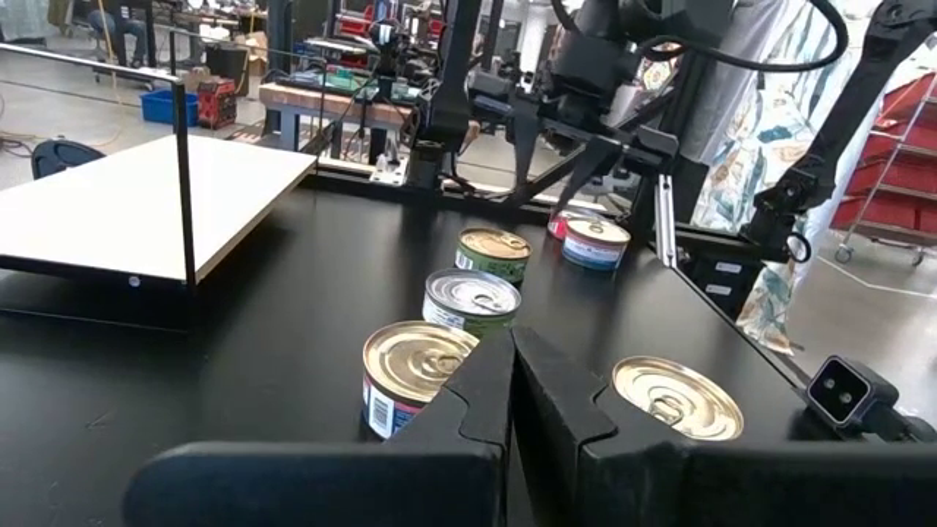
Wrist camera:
1. From the camera's view, compared with the green-sided tin at (492, 251), is the gold-lidded tin at (659, 385) right or left?
Right.
2. quick one: does the gold-lidded tin at (659, 385) move right or left to get to the lid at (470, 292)?
Left.
3. To reach where the gold-lidded tin at (659, 385) sits, must the green-sided tin at (492, 251) move closer to the camera or farther from the camera?
Closer.
4. If the gripper were moved 38 cm forward, would its fingertips stop short of the lid? (yes/no)
No.
5. Relative to the photo, should the gold-lidded tin at (659, 385) be pushed down or up so it arrives at the green-sided tin at (492, 251)?
Up.
